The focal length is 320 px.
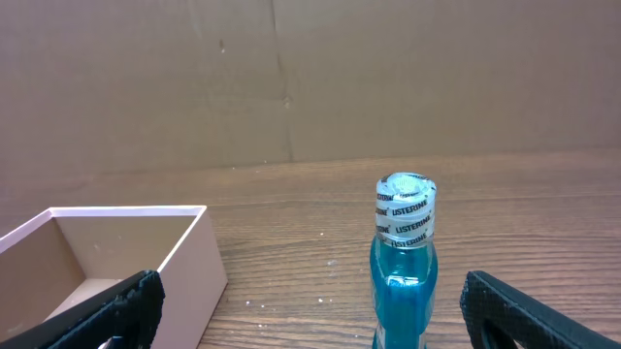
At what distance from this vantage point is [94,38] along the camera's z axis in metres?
0.561

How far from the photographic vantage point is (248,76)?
0.569 meters

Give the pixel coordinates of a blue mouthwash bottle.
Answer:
[403, 262]

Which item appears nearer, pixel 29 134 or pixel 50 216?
pixel 50 216

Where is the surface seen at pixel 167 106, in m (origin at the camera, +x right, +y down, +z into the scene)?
(-0.272, -0.130, 0.608)

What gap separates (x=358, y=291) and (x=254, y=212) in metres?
0.215

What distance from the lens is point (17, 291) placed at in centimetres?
30.0

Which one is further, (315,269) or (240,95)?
(240,95)

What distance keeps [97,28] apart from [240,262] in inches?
19.57

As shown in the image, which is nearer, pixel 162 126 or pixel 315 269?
pixel 315 269

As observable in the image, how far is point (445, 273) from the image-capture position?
33.3 centimetres

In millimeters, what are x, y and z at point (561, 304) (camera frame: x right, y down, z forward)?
(232, 120, 285)

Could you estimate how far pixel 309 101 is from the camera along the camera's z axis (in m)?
0.580

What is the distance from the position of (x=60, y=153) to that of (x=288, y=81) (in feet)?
1.746

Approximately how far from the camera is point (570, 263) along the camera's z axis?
1.076 feet

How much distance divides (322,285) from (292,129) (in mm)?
342

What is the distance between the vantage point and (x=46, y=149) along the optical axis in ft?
2.228

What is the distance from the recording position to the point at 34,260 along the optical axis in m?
0.315
